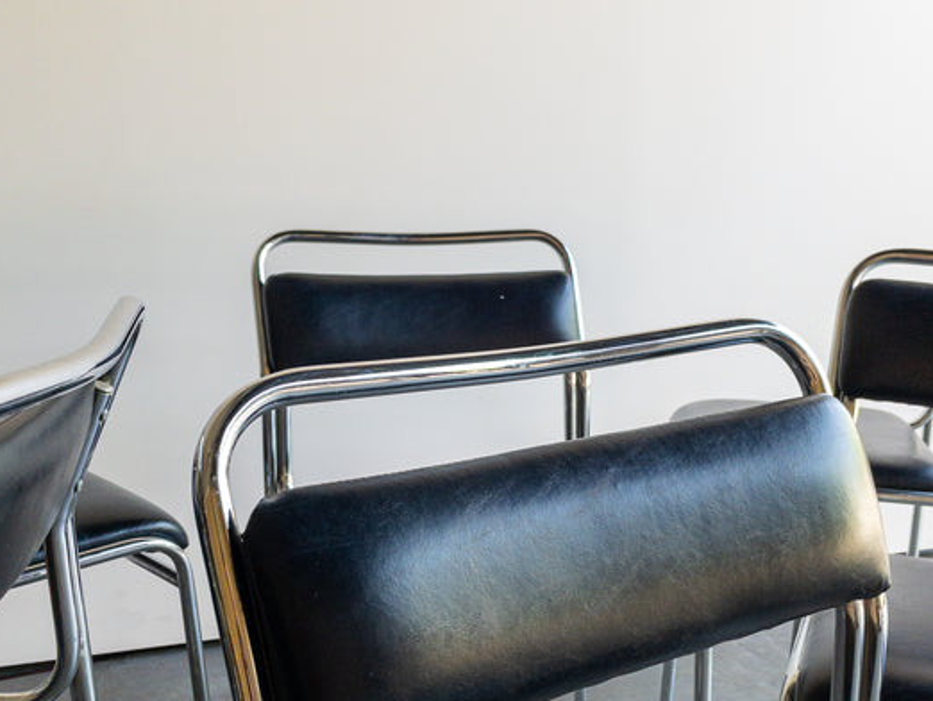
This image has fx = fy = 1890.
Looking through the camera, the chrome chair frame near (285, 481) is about 6.8 ft away.
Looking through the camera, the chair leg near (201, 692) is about 7.0 ft away.
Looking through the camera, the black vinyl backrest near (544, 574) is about 4.5 ft away.
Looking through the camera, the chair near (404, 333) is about 7.2 ft away.
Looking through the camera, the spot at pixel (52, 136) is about 8.1 ft away.
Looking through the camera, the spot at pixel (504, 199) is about 9.0 ft away.
